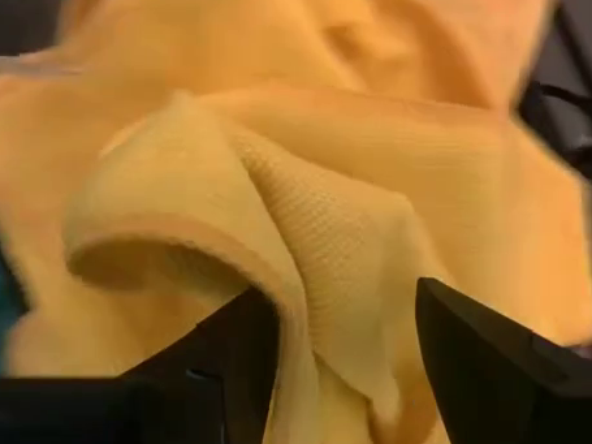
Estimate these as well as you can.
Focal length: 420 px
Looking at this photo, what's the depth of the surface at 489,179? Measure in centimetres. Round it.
It's about 13 cm away.
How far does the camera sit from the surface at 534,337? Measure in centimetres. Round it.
Somewhere near 7 cm.
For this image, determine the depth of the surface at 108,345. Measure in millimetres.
I'd say 129 mm.
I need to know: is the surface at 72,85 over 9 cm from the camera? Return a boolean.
True
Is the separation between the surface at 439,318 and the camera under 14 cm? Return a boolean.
True
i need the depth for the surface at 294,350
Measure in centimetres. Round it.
The depth is 9 cm.
